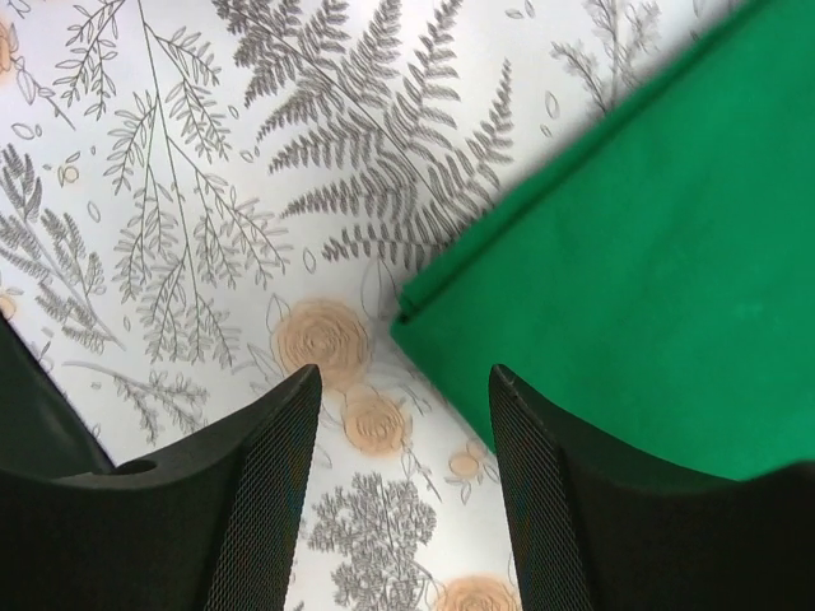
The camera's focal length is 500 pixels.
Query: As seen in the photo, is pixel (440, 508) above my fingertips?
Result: no
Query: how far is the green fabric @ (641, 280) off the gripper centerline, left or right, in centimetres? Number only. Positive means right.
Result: 8.3
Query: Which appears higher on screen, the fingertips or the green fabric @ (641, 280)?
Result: the green fabric @ (641, 280)
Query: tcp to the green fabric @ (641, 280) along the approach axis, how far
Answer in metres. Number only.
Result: 0.040
